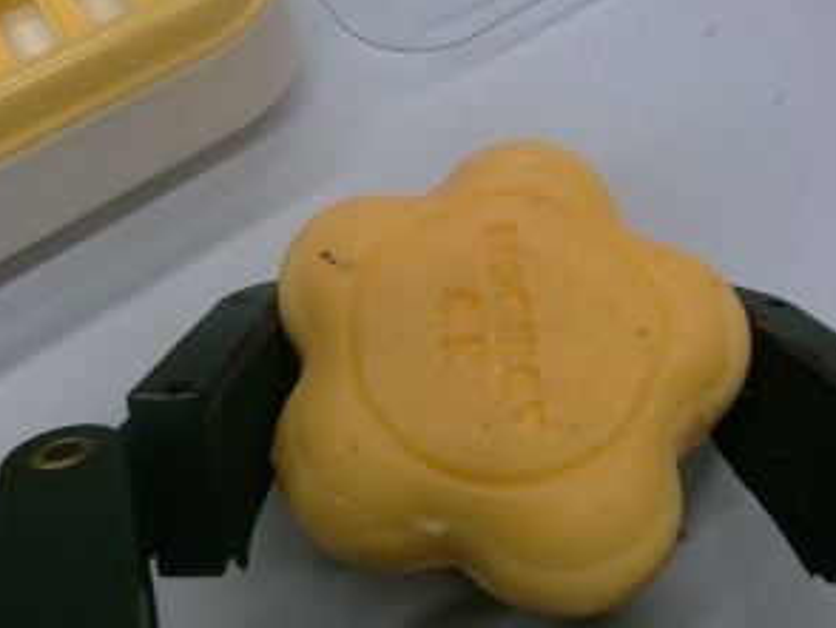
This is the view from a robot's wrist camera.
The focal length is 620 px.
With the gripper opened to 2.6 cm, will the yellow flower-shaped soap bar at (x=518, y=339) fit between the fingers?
No
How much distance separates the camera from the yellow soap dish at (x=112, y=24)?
9.6 cm
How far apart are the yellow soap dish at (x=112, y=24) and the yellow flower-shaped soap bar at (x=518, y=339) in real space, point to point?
8.2 cm
